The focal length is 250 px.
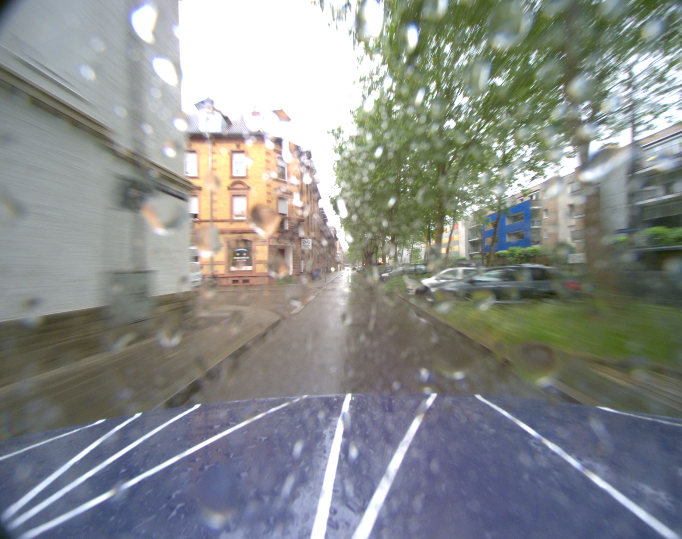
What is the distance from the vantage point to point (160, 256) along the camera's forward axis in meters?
6.20

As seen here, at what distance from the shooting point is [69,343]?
152 inches

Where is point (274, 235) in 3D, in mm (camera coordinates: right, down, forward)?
(-5086, -2606, 19506)

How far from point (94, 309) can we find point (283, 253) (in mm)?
17377

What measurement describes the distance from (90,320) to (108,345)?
524 mm

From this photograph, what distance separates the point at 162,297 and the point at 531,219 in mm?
43231

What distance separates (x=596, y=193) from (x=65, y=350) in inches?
1526

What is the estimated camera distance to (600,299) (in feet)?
15.0

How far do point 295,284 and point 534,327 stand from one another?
1706 centimetres

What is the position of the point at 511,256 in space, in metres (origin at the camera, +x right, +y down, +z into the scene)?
(24.25, -1.84, 34.92)

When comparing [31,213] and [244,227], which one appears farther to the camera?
[244,227]

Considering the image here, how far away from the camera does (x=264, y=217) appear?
19.5m

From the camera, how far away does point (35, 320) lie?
3519mm

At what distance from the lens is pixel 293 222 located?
66.5ft

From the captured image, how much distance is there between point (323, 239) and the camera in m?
43.2

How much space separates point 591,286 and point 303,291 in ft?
47.5

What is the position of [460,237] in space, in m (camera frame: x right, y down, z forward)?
(29.76, -7.91, 61.59)

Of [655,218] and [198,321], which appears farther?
[655,218]

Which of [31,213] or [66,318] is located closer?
[31,213]

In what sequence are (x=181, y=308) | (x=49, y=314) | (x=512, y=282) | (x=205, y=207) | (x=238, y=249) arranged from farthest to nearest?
(x=238, y=249), (x=205, y=207), (x=512, y=282), (x=181, y=308), (x=49, y=314)

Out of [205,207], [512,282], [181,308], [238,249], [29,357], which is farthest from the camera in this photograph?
[238,249]

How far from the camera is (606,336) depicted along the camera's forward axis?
14.0 ft

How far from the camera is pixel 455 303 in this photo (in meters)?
7.88
